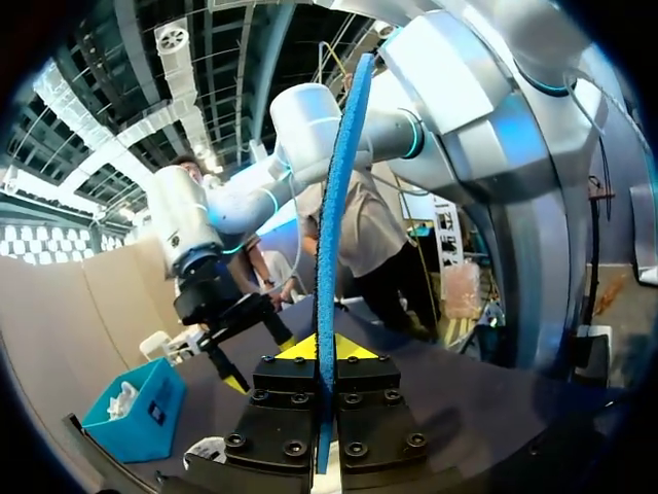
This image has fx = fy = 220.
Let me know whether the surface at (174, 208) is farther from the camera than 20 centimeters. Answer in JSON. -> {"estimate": true}
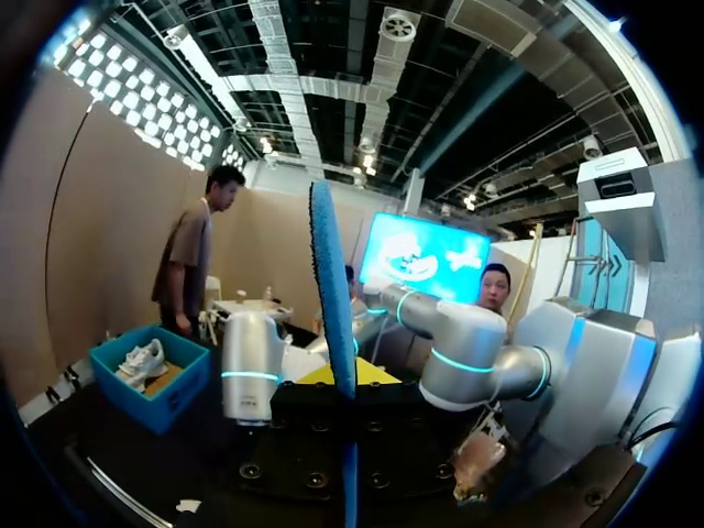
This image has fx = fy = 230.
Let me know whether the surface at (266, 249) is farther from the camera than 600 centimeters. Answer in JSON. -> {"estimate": false}
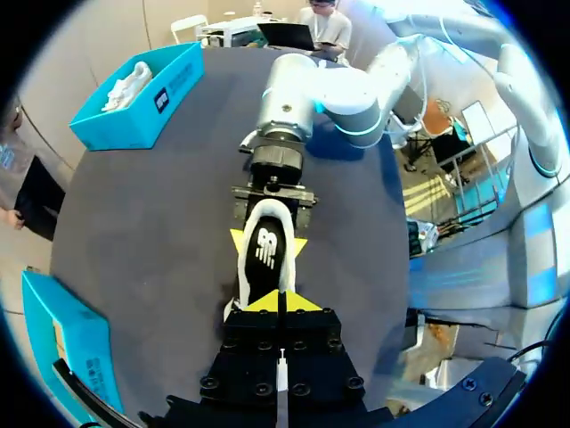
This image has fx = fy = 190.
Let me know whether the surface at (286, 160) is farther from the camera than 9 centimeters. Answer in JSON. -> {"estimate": true}
